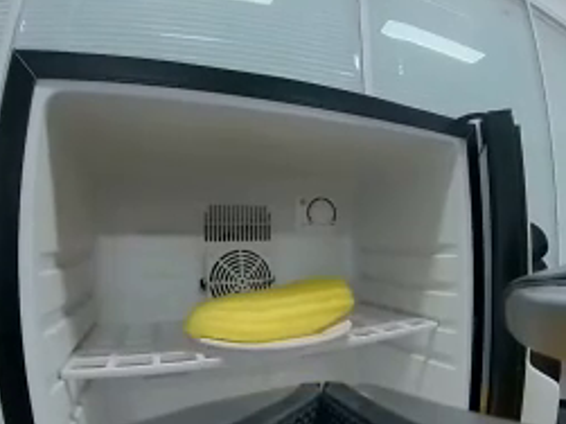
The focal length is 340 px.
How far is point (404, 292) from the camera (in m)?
0.381
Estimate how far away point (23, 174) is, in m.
0.157
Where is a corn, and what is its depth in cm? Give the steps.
Position in the image: (305, 307)
Opposite edges: (188, 332), (351, 297)
Size in pixels = sqrt((351 - 188)^2 + (332 - 297)^2) = 167 px
Physical size ≈ 14.2 cm
Depth = focal length * physical size / size in pixels = 340 * 14.2 / 167 = 28.9 cm
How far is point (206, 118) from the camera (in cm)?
23.0
